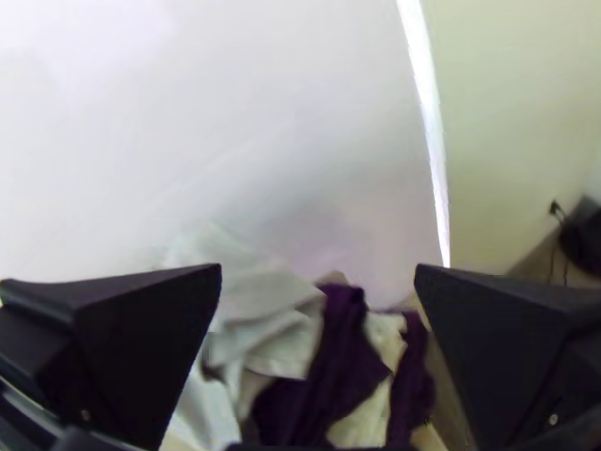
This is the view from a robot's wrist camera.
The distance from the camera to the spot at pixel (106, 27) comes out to 24.6 centimeters.
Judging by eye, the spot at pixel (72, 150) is 31.5 centimeters from the camera.
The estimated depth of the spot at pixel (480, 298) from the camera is 6.4 centimeters.
